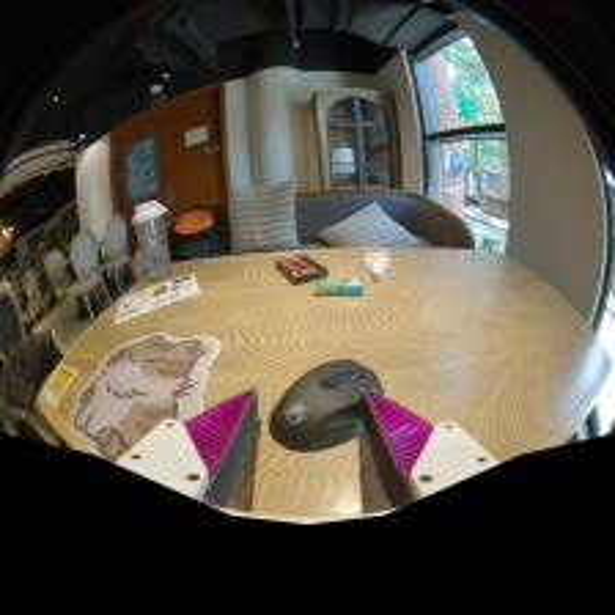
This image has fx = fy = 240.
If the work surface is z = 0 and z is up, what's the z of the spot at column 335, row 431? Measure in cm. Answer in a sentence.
It's 2.0 centimetres up.
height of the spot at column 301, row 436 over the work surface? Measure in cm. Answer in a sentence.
It's 2.3 centimetres up.
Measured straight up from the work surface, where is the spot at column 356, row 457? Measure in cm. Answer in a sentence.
Its height is 0.0 centimetres.
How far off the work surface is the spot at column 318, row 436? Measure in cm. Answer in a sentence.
It's 2.1 centimetres up.
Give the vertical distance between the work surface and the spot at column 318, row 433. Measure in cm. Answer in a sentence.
It's 2.3 centimetres up.
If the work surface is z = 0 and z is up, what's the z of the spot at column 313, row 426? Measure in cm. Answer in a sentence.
Its height is 3.0 centimetres.
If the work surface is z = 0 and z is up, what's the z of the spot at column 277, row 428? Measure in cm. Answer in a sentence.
Its height is 2.0 centimetres.
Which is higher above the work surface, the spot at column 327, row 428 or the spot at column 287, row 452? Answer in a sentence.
It's the spot at column 327, row 428.
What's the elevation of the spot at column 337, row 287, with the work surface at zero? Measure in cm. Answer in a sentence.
Its height is 1.6 centimetres.
